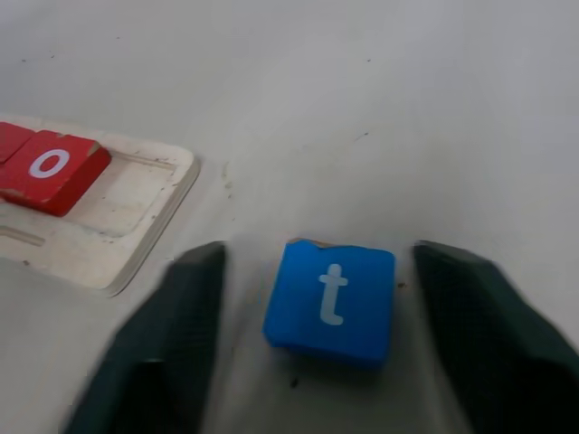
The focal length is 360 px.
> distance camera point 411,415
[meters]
0.082m.
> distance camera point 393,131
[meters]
0.135m.
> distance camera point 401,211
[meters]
0.115m.
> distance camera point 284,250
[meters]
0.100m.
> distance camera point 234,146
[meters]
0.138m.
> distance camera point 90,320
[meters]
0.099m.
